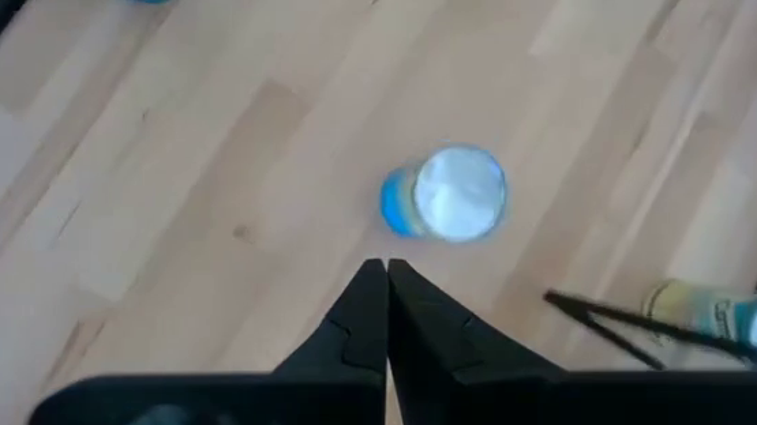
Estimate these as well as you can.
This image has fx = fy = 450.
Is the blue can at [442, 192] at a distance of less than 0.09 m from the tips of the gripper fingers? Nope.
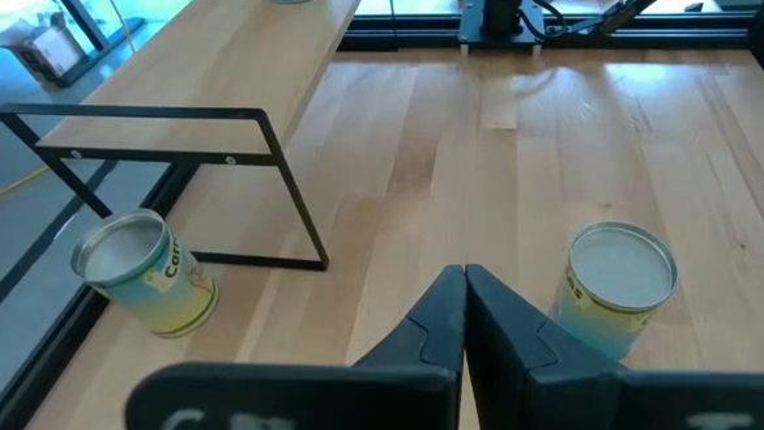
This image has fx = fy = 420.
Is the black frame rail at [50, 153] at a distance of less than 0.7 m from the tips of the gripper fingers? Yep.
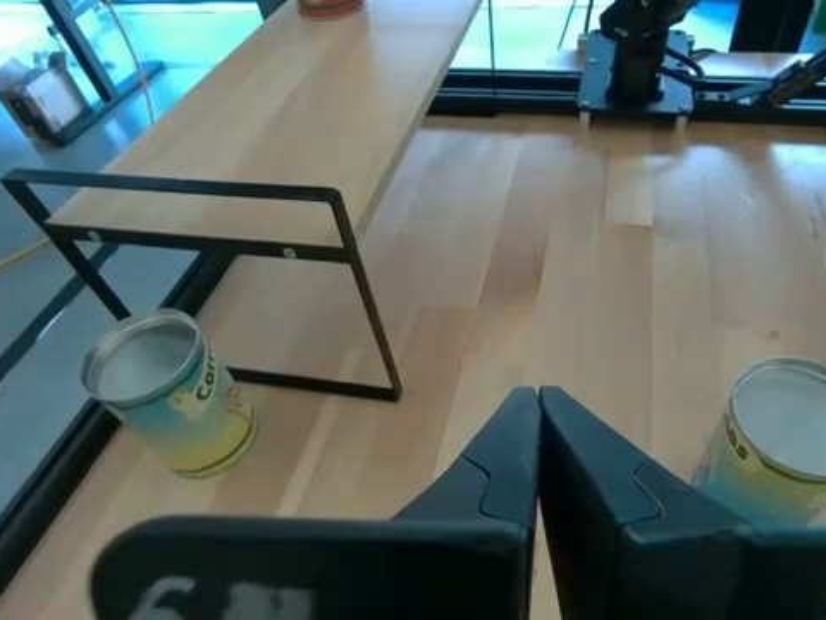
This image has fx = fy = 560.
Is the blue-labelled can at [157, 378] at a distance of less than 0.2 m from the tips of the gripper fingers? Nope.
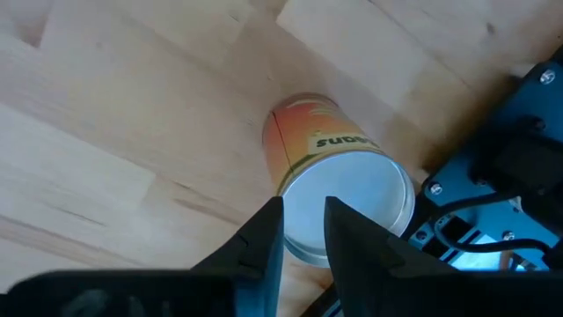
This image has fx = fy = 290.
Is the orange can at a distance of less than 0.011 m from the tips of the gripper fingers? Nope.
